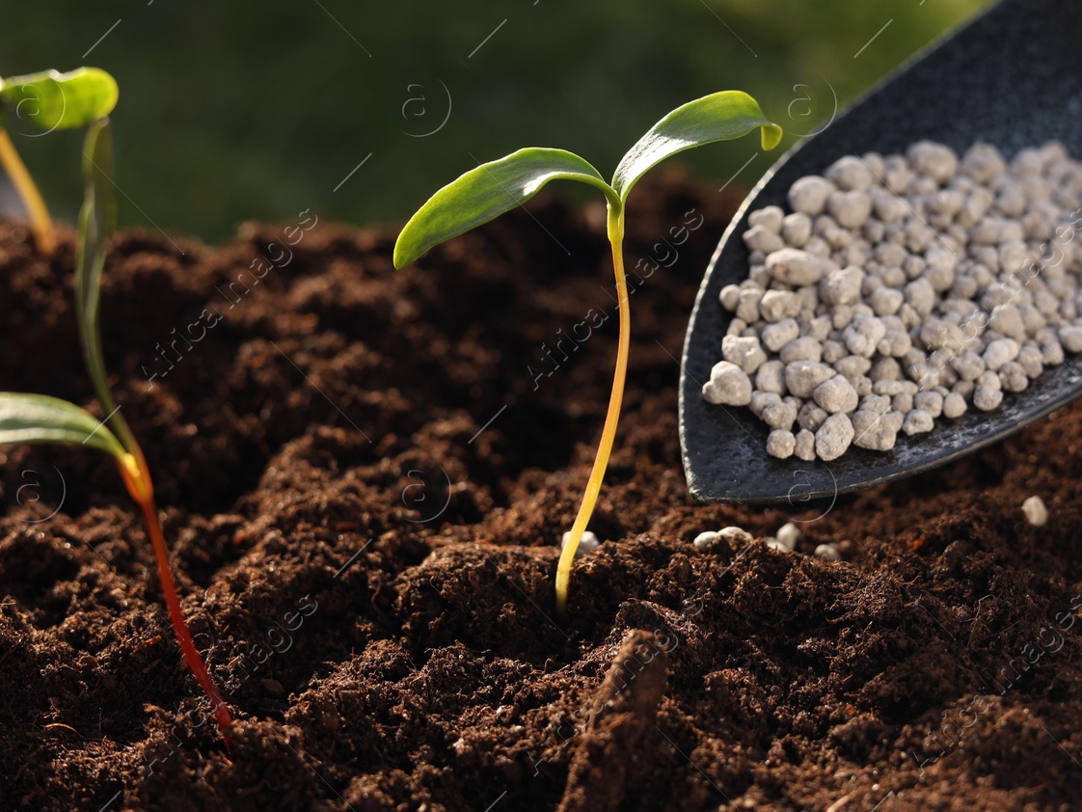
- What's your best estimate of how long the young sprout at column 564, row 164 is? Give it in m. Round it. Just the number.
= 0.06
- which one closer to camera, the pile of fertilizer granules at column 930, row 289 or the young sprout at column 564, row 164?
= young sprout
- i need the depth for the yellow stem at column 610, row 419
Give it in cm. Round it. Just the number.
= 18
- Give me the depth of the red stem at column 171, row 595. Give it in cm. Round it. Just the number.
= 17
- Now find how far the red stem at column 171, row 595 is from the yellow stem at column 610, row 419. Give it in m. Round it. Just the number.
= 0.05
